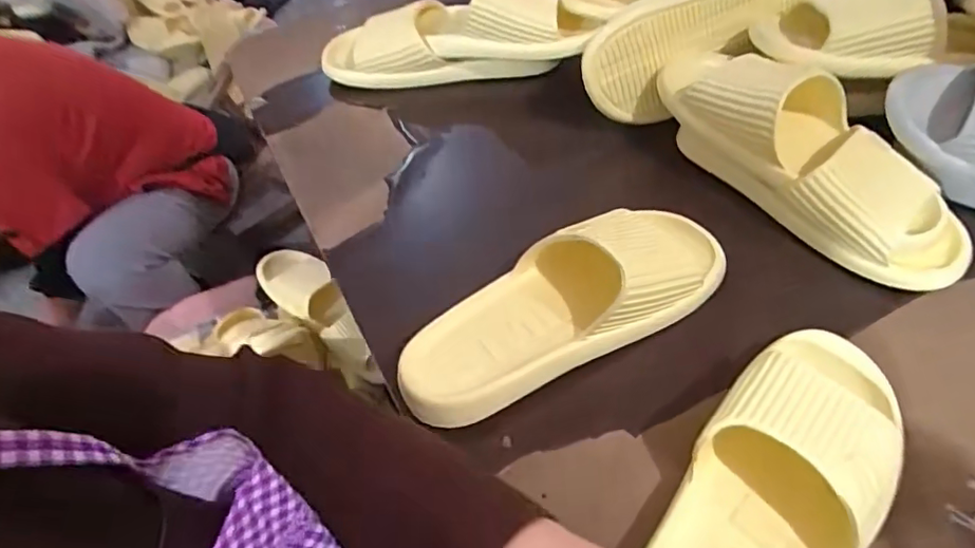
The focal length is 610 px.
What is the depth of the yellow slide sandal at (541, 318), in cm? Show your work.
Edge pixels: (397, 386), (708, 230)
Actual size ~ 24.2 cm
Size in pixels = sqrt((708 - 397)**2 + (386 - 230)**2) = 348 px
Distance from the camera = focal length * actual size / size in pixels = 610 * 24.2 / 348 = 42.4 cm
